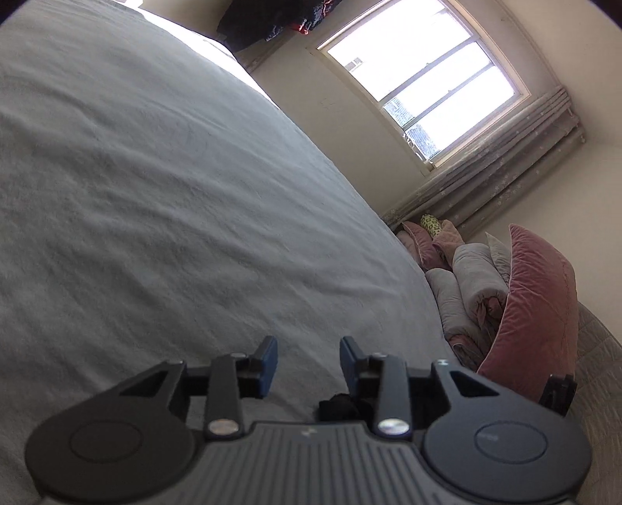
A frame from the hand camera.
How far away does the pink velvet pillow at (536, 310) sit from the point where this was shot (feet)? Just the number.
2.2
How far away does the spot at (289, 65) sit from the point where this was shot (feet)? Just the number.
6.1
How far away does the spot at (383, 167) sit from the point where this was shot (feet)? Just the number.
7.0
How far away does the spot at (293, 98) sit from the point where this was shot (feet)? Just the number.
6.5
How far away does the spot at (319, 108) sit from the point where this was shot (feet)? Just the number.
6.6
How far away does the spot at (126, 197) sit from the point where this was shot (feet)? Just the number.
0.6
